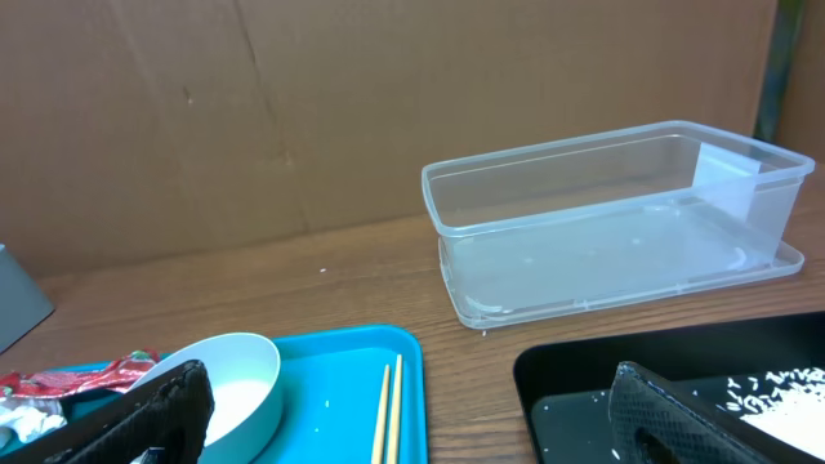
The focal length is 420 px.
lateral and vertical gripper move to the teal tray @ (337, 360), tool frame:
Left: 65 mm; down: 189 mm.
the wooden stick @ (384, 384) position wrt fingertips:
Left: 20 mm; down: 177 mm; forward: 178 mm.
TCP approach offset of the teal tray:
218 mm.
